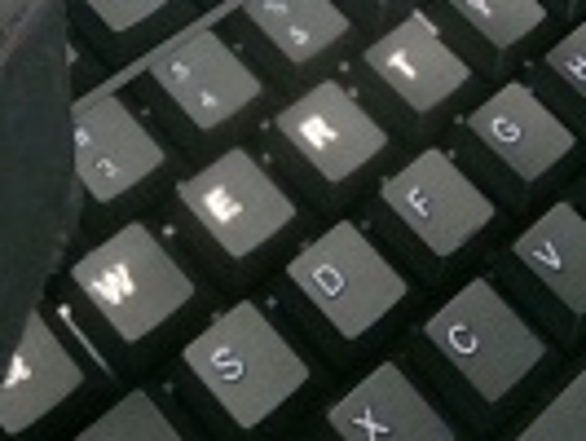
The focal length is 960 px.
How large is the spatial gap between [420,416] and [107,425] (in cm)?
4.2

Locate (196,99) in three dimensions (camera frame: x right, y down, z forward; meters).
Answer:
(-0.015, -0.019, 0.146)

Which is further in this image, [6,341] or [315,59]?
[315,59]

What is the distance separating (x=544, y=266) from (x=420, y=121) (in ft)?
0.10

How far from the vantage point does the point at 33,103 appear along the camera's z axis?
99mm

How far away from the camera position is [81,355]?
0.434 ft

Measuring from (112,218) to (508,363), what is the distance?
60mm

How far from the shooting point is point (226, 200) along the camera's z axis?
14.1 cm

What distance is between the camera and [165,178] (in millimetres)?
143

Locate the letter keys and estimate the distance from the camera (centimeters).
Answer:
(332, 138), 14.6 centimeters

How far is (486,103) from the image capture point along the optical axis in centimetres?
15.1

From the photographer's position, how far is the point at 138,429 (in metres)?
0.13

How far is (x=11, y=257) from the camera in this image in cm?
9.5

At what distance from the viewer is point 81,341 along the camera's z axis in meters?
0.13

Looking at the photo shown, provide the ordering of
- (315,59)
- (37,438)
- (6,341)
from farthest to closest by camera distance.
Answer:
(315,59), (37,438), (6,341)

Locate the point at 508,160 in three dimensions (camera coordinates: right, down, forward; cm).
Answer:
(3.3, -0.9, 14.7)
